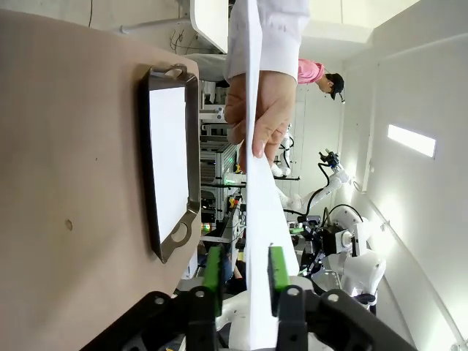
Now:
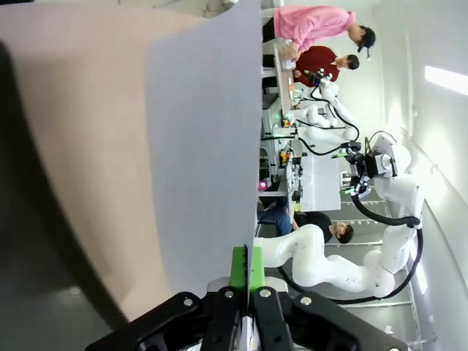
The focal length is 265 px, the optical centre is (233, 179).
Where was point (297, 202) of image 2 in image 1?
[241, 250]
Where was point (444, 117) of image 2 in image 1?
[402, 175]
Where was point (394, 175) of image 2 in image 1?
[354, 255]
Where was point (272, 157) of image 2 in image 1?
[219, 203]
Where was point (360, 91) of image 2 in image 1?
[317, 141]
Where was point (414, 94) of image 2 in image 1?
[372, 150]
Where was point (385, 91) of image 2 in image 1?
[343, 144]
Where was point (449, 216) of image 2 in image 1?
[398, 273]
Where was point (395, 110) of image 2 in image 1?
[350, 163]
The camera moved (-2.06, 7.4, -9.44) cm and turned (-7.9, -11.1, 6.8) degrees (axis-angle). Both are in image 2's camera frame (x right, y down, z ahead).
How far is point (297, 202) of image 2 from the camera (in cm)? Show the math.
Match in image 1: (241, 250)
Lens distortion: small
Without the rotation = (241, 250) rotated by (7.9, 11.1, -6.8) degrees = (299, 209)
Shift in y = 209 − 202 = 7 px, too small to triangulate
Estimated depth ≈ 258.1 cm
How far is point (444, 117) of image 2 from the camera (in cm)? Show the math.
Match in image 1: (402, 175)
Lens distortion: too large to triangulate
Estimated depth ≈ 233.3 cm
